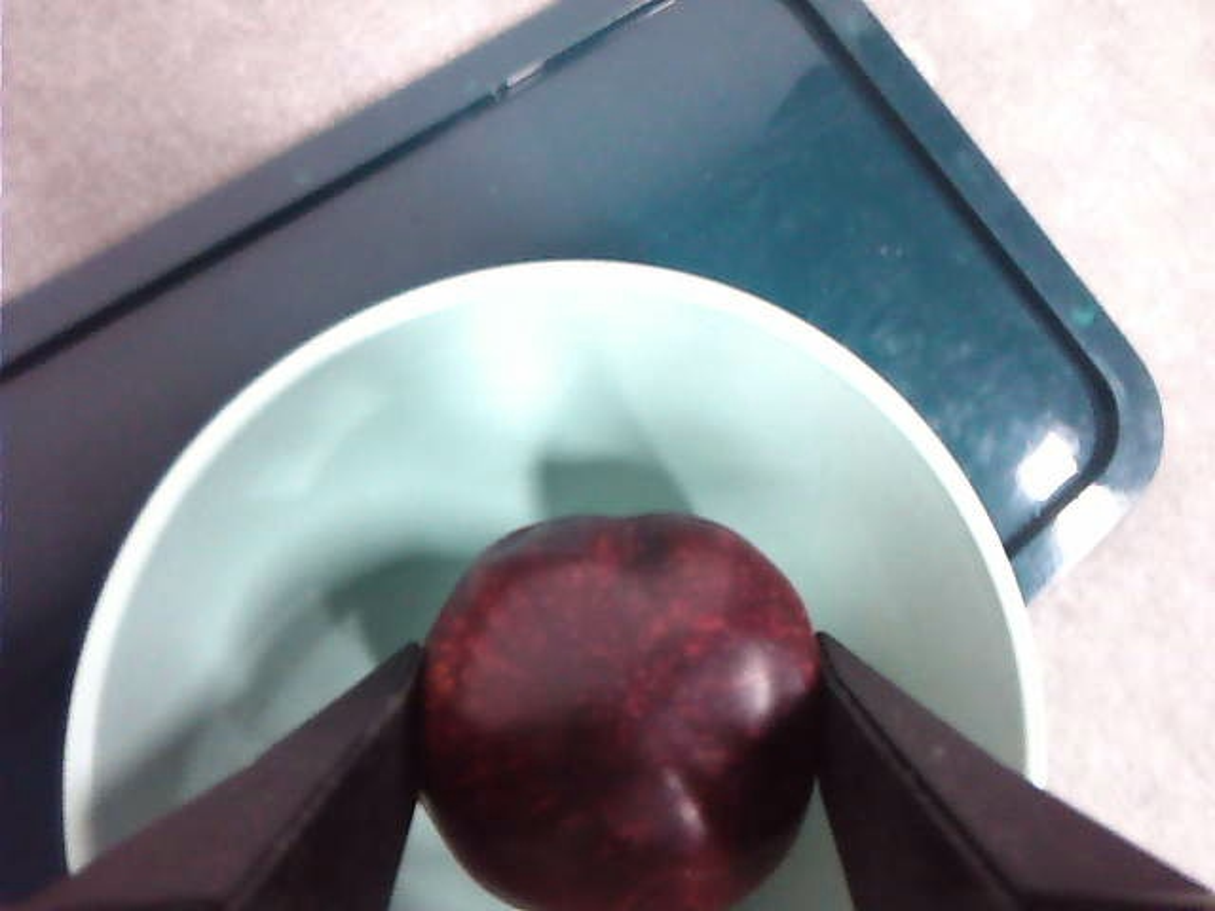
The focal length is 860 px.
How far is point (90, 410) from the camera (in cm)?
15.6
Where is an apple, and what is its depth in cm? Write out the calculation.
Location: (621, 672)
Edge pixels: (424, 712), (815, 712)
Apparent span = 815 − 424 = 391 px
True span ≈ 4.8 cm
Distance = focal length × true span / apparent span = 860 × 4.8 / 391 = 10.6 cm
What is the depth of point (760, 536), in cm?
15.7
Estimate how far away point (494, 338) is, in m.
0.13
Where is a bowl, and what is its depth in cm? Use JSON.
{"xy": [486, 403], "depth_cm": 14.0}
